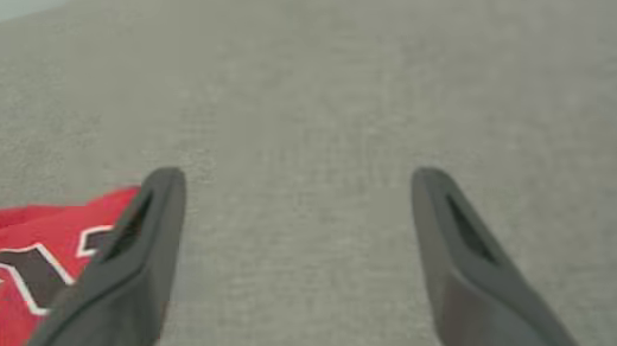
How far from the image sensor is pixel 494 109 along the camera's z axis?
26.4 cm

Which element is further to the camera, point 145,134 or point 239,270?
point 145,134

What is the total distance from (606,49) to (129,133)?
0.246 meters

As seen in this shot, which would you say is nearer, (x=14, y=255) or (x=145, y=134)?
(x=14, y=255)

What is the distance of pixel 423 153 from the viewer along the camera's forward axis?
25.9 cm

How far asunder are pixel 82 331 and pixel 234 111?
241mm

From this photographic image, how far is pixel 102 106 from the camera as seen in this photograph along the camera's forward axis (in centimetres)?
35.0

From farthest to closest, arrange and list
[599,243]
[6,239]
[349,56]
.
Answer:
[349,56] → [6,239] → [599,243]

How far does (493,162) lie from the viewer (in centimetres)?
24.6

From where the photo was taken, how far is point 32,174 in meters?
0.323

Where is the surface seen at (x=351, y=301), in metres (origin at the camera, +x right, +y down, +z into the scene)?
(0.017, 0.049, 0.226)

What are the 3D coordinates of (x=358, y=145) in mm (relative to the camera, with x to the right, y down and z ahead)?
(23, -13, 271)

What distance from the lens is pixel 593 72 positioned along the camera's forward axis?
0.263 meters

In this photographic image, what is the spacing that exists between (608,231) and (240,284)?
0.142m

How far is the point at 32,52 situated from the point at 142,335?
41.2 cm

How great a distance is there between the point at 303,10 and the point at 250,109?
91 millimetres

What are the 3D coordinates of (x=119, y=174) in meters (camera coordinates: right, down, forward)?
(-0.099, 0.001, 0.302)

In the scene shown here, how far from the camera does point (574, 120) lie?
24.9 centimetres

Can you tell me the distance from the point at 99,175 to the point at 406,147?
16.1 cm

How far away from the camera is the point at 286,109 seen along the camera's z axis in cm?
29.9

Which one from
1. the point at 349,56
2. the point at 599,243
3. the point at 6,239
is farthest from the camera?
the point at 349,56

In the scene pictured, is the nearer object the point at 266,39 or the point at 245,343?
the point at 245,343

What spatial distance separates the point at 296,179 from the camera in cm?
26.7
